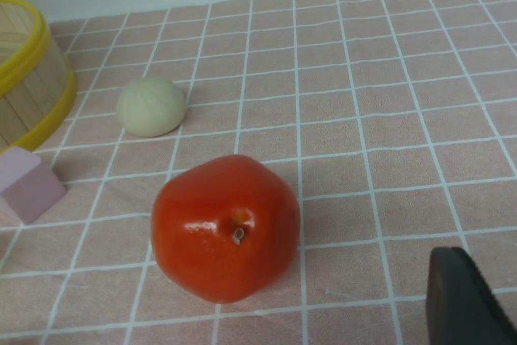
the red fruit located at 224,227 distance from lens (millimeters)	220
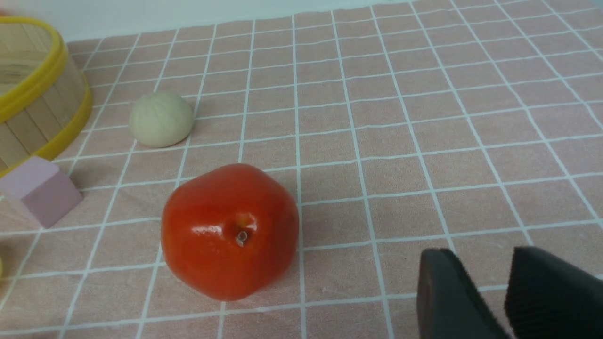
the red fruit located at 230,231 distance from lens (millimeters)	219
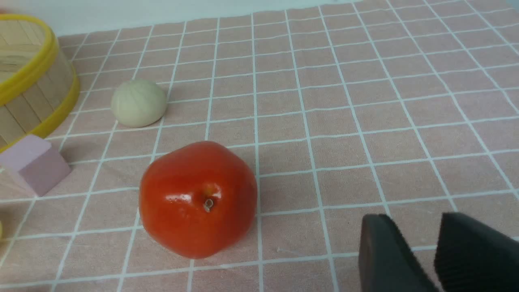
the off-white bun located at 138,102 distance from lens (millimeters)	361
